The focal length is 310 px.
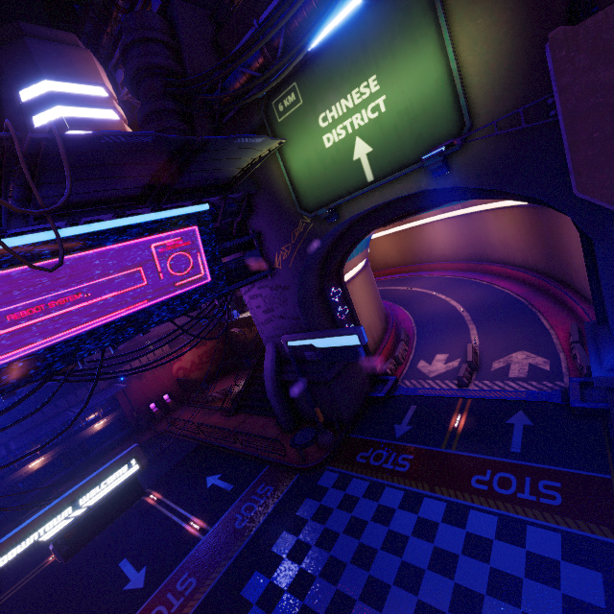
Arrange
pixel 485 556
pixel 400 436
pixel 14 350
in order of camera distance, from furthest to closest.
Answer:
1. pixel 400 436
2. pixel 485 556
3. pixel 14 350

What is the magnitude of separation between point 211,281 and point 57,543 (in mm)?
10318

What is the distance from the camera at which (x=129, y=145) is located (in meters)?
8.13

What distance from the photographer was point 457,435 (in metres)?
15.7

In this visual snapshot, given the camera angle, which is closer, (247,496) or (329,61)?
(329,61)

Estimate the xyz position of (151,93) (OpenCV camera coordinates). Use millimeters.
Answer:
(-8042, -11011, 15836)

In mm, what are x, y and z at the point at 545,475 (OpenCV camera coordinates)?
(9416, 6650, 12125)

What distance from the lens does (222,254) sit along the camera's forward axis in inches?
643

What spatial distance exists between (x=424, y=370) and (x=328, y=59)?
19.5 meters

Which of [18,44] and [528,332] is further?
[18,44]

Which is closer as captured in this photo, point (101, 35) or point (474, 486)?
point (474, 486)

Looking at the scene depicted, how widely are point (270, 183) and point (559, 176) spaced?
12.1 meters

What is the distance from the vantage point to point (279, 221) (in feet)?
55.0

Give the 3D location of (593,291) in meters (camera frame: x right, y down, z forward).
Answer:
(11.33, -0.63, 12.15)

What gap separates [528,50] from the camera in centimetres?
891

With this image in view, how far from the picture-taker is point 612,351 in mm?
10531

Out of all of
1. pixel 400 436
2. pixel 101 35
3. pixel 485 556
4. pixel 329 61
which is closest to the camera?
pixel 485 556

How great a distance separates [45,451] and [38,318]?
84.4 ft

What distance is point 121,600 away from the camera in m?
14.0

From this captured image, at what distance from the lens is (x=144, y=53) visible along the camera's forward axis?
50.7 ft

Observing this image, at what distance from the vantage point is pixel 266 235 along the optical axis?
17.8 m

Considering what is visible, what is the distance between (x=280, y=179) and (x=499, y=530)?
56.6ft

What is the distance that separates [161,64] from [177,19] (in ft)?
11.0
